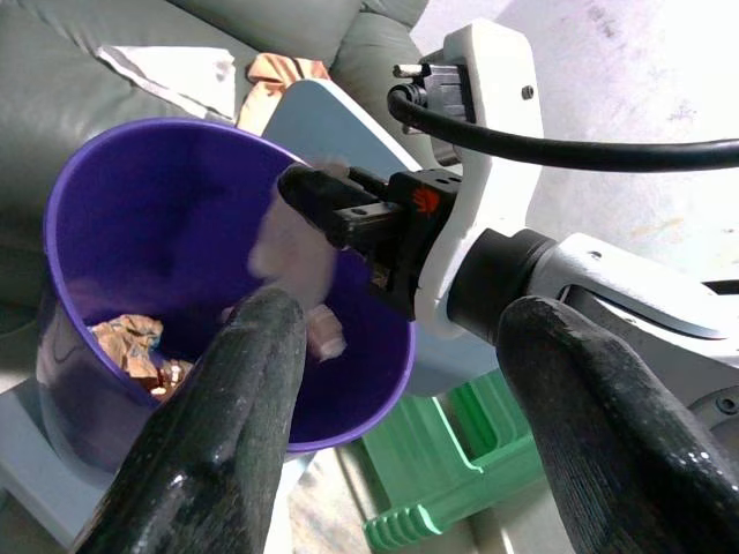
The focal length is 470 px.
What depth does the camera see the surface at (35, 120) at?
a: 230 mm
b: 484 mm
b
Could you check if the surface at (381, 159) is closer to the camera than 700 mm?
a: Yes
b: No
a
Depth check: which is nearer the camera, the surface at (59, 51) or the surface at (528, 171)?
a: the surface at (59, 51)
b: the surface at (528, 171)
b
Give me the range from the camera to the surface at (685, 186).
a: 944 mm
b: 1586 mm
a
I want to know how far the surface at (67, 166) is from the camera.
a: 36 mm
b: 146 mm
c: 294 mm
d: 72 mm
c
Please determine how far apart the surface at (381, 159) and the surface at (528, 171) are.
a: 177 mm
b: 324 mm
b
How far off is the surface at (125, 39) from whoever took this picture?
a: 1278 mm
b: 660 mm
c: 341 mm
d: 176 mm
b
Measure how far the surface at (685, 186) and the surface at (59, 51) are from each other.
a: 1081 mm
b: 1925 mm
c: 607 mm
a
